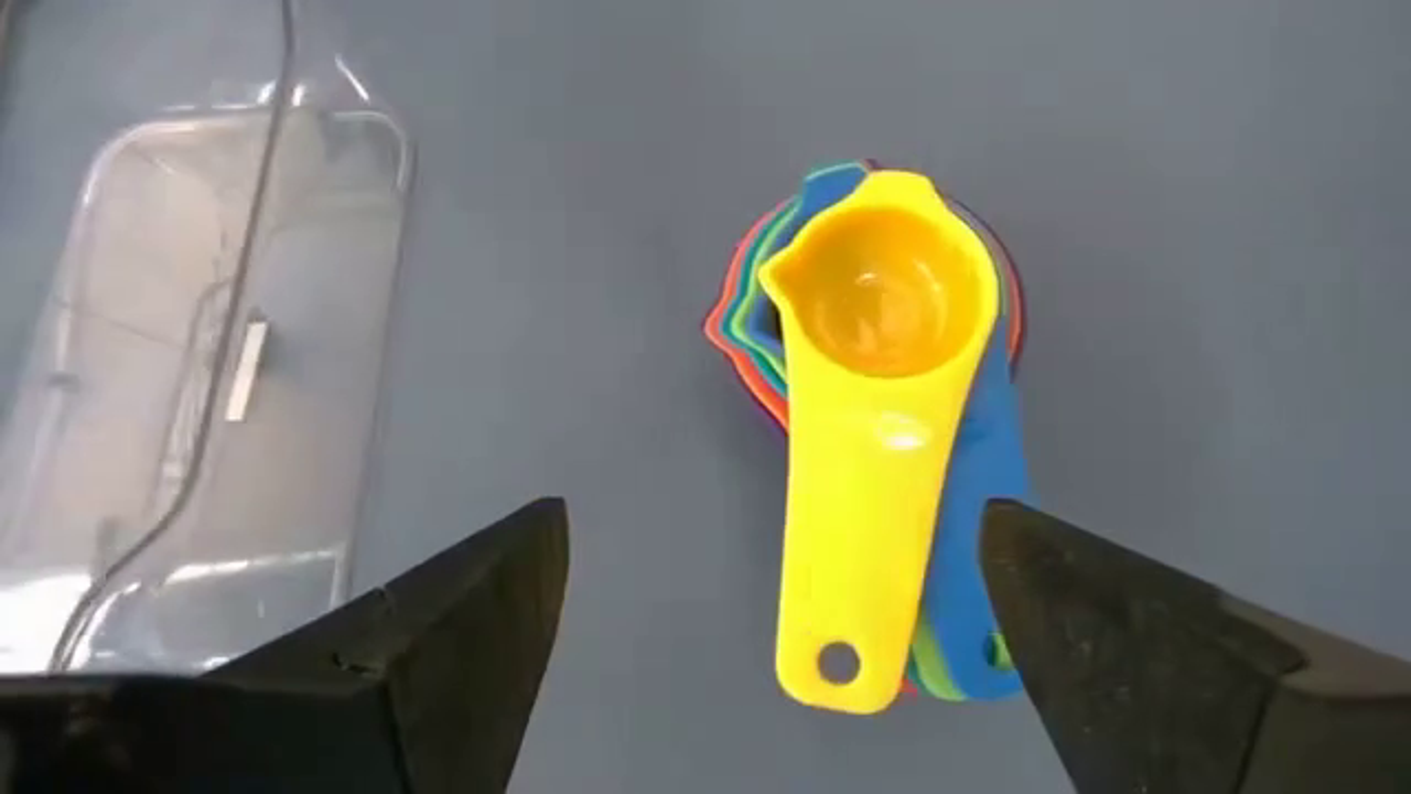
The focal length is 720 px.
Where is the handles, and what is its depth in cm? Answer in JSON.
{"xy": [882, 596], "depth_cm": 17.3}
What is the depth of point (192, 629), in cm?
24.5
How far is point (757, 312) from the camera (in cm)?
19.1
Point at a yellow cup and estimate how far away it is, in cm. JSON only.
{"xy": [880, 305], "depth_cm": 20.1}
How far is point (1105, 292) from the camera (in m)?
0.25
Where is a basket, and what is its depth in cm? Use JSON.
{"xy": [201, 376], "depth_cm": 27.3}
